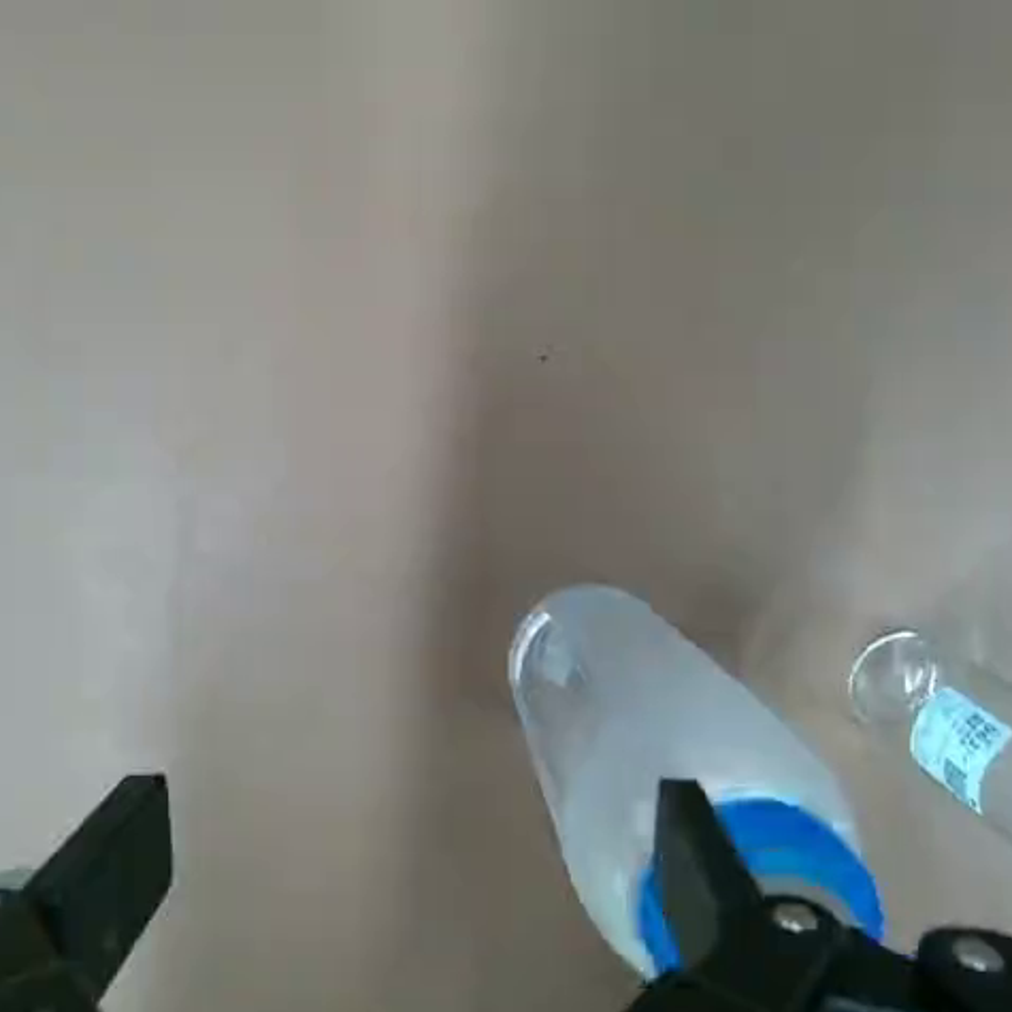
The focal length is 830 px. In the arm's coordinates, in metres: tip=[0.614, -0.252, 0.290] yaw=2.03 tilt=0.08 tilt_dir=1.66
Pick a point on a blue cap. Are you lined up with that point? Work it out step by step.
Blue cap: at (778, 836)
Spot straight below the gripper: (416, 535)
Offset right in the image ≈ 0.095 m
Offset up in the image ≈ -0.041 m
Image right, in the arm's axes = (cos(yaw), sin(yaw)) = (cos(2.03), sin(2.03)) = (-0.443, 0.896)
Image up, in the arm's axes = (-sin(yaw), cos(yaw)) = (-0.896, -0.443)
Move = offset right · image right + offset up · image up = 0.095 · (-0.443, 0.896) + (-0.041) · (-0.896, -0.443) = (-0.005, 0.103) m
Goal = tip + move = (0.614, -0.252) + (-0.005, 0.103) = (0.609, -0.149) m
Distance to move = √((-0.005)² + 0.103²) = 0.103 m
Lined up (within 0.02 m)? 0.103 ≥ 0.02, so no
